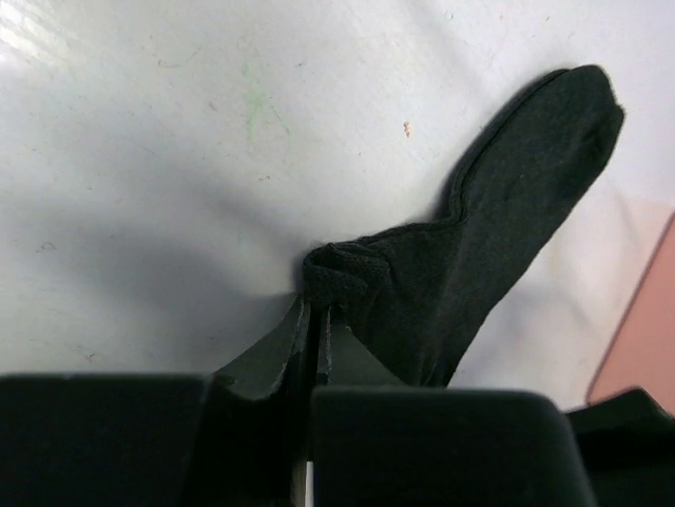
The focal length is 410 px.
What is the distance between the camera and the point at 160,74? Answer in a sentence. It's roughly 10.7 centimetres from the lens.
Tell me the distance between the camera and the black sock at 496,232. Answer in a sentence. Its depth is about 21.0 centimetres.
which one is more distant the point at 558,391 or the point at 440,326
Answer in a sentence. The point at 558,391 sits farther back.
